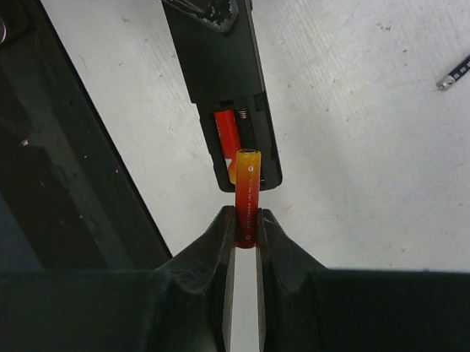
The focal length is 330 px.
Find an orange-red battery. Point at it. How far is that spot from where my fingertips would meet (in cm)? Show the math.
Where the fingertips would meet: at (245, 214), depth: about 14.9 cm
Orange-red battery: at (249, 159), depth: about 13.5 cm
Forward = object depth - fingertip depth = 13.5 - 14.9 = -1.4 cm
Right of the fingertips: about 0.2 cm
Down from the fingertips: about -2.4 cm
Straight-line distance = sqrt(forward^2 + right^2 + down^2) = sqrt((-1.4)^2 + 0.2^2 + (-2.4)^2) = 2.8 cm
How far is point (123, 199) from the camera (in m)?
0.328
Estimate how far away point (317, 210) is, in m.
0.308
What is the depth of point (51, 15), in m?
0.305
